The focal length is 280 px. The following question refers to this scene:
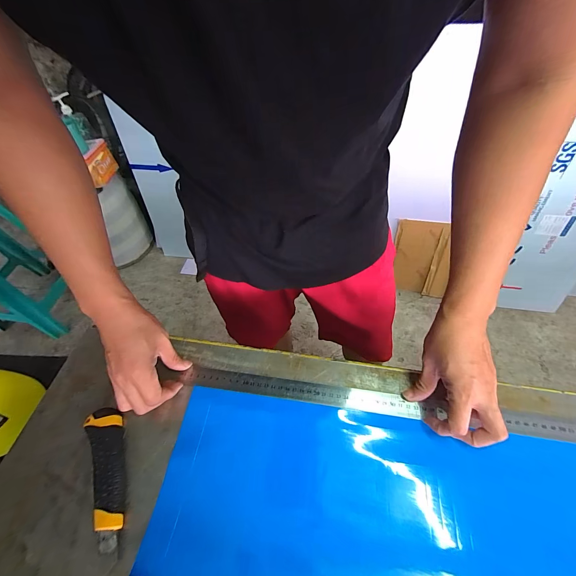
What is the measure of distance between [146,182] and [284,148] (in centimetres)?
130.3

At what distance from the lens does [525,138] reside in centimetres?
25.8

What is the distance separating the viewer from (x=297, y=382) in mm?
396

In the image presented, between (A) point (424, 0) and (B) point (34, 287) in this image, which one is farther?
(B) point (34, 287)

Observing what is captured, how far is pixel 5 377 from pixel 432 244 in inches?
53.76

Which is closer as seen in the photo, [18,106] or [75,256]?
[18,106]

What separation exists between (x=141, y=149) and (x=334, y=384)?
1.309 metres

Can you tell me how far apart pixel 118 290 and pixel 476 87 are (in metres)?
0.445

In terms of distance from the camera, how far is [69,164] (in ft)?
1.020

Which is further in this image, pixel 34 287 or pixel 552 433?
pixel 34 287

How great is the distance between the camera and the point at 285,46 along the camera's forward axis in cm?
17.5

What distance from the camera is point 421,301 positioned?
1.315 metres

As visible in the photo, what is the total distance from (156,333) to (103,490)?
18.2 cm

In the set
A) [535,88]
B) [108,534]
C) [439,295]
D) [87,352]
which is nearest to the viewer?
[535,88]

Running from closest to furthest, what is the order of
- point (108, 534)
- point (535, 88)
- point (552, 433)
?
point (535, 88) < point (108, 534) < point (552, 433)

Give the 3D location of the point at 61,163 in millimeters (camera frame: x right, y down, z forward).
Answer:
(-242, -132, 303)

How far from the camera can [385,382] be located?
0.393 m

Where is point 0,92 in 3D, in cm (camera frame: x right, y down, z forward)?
(-24.9, -16.9, 24.6)

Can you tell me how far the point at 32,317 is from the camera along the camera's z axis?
124.0 cm

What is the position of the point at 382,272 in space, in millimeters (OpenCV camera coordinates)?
(181, -30, 540)

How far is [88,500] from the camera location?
1.094 ft

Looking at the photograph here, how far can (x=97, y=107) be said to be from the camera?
1.309 m

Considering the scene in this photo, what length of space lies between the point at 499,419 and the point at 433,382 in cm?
7.1
